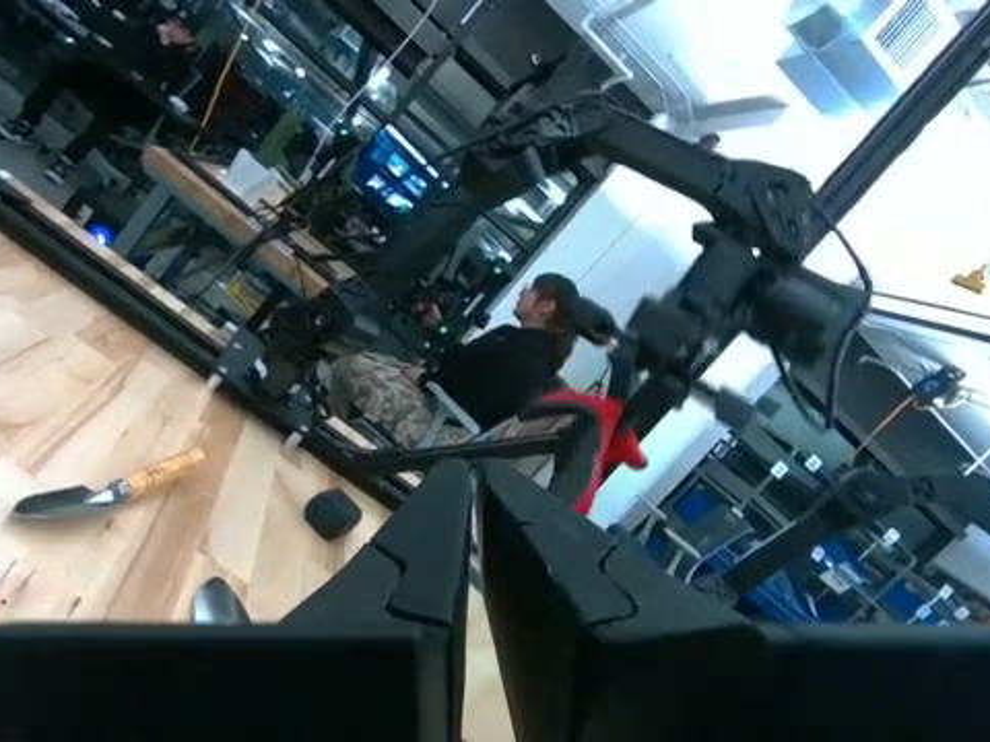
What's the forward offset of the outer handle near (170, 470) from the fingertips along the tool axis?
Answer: about 33.3 centimeters
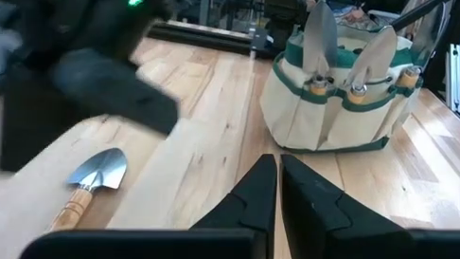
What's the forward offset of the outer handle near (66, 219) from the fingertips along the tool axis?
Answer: about 11.9 centimeters
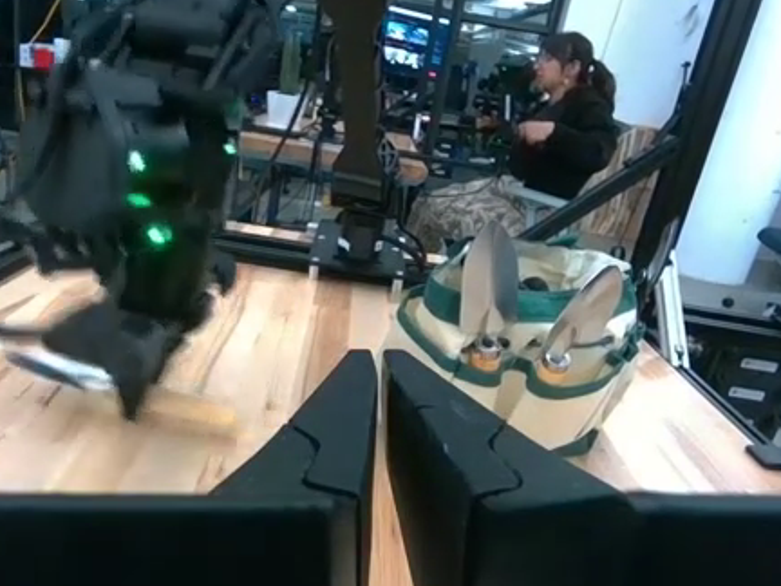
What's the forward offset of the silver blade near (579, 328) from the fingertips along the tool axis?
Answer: about 23.4 centimeters
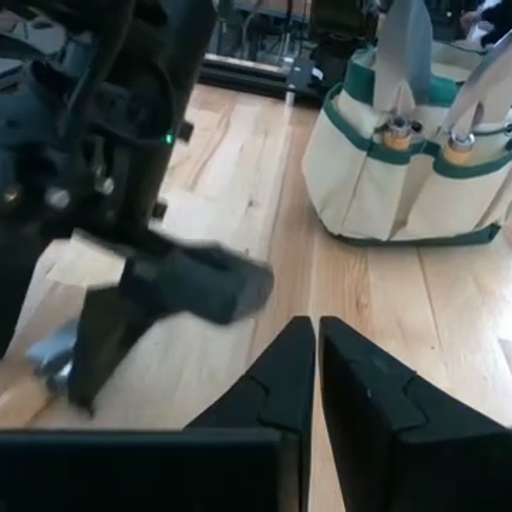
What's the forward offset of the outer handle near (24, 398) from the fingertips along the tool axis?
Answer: about 9.5 centimeters
